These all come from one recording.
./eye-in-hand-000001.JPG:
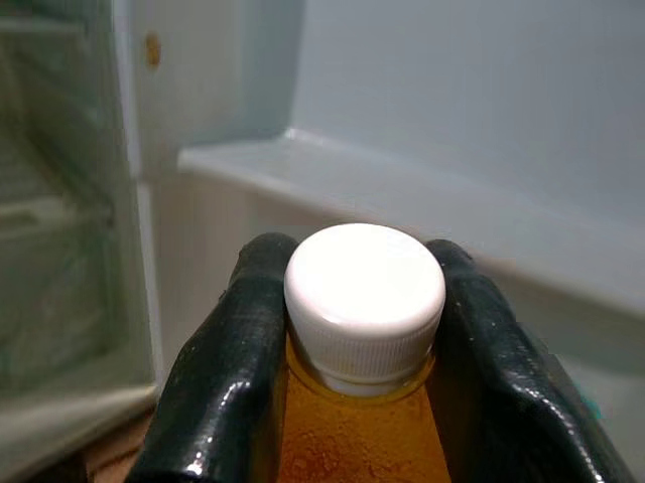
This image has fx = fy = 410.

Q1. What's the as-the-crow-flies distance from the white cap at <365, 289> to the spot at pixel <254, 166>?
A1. The distance is about 155mm.

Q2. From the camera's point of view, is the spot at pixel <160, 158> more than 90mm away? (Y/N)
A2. Y

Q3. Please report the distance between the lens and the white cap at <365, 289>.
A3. That's 69mm.

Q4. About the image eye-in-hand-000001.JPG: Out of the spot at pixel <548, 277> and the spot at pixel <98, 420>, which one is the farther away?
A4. That's the spot at pixel <98, 420>.

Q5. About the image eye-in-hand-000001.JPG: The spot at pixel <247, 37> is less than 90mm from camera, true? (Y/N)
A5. N

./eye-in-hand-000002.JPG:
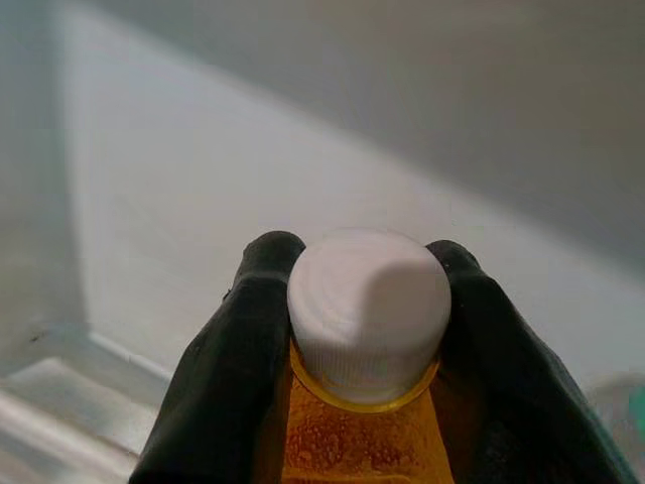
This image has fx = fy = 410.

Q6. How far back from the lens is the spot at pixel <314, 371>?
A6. It's roughly 70mm from the lens.

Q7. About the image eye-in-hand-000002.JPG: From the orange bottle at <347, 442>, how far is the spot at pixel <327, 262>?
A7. Around 39mm, point to point.

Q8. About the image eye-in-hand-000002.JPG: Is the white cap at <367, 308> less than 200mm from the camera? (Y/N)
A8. Y

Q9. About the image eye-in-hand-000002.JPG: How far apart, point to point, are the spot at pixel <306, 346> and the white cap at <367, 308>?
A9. Roughly 12mm in a straight line.

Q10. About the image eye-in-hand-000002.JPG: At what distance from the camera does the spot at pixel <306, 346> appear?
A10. Close to 66mm.

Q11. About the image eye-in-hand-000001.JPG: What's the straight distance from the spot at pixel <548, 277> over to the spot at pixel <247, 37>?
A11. The distance is about 187mm.

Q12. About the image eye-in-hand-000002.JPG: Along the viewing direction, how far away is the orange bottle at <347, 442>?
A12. It's roughly 83mm from the lens.

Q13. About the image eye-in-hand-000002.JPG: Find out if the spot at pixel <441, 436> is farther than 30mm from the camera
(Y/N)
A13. Y

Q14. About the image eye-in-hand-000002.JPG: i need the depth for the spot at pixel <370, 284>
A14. 68mm.

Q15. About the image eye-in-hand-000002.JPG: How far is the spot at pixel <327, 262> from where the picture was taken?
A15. It's 73mm away.

